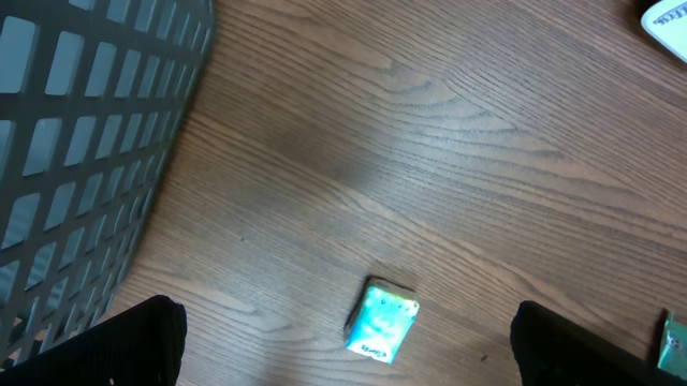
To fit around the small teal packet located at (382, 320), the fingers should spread 5.5 centimetres.
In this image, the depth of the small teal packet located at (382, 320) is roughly 33.8 centimetres.
